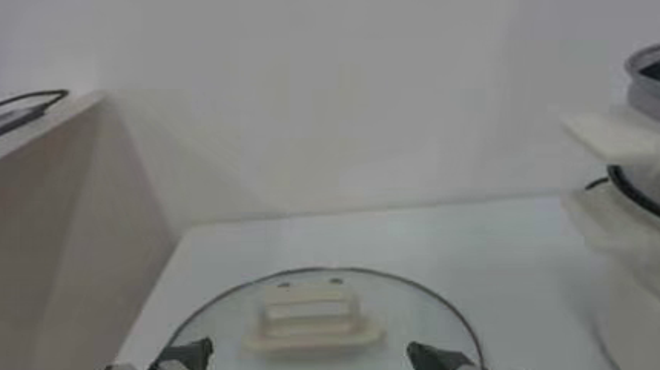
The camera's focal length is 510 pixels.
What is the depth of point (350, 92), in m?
0.621
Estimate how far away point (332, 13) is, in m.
0.584
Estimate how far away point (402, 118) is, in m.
0.627
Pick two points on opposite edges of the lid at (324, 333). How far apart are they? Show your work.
True span ≈ 27.5 cm
Endpoints: (177, 333), (473, 333)
Span in pixels = 473 − 177 = 296 px
